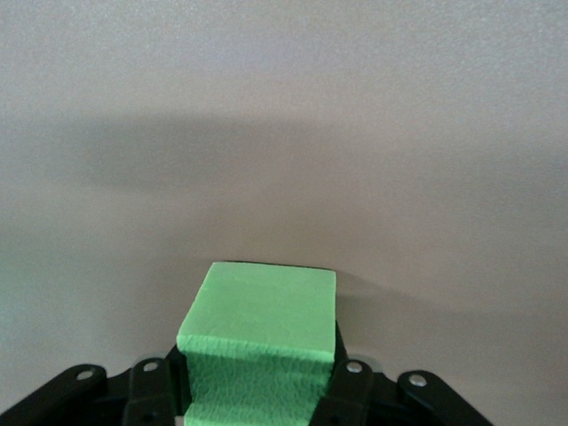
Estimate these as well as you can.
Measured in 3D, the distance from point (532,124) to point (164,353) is 21.3 cm.
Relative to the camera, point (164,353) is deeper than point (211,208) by 3.9 cm.
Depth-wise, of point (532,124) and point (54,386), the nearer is point (54,386).
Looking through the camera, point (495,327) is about 16.2 cm away.
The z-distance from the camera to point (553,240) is 14.3 cm.
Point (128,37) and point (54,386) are 13.0 cm apart.
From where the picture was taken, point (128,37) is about 14.0 cm away.
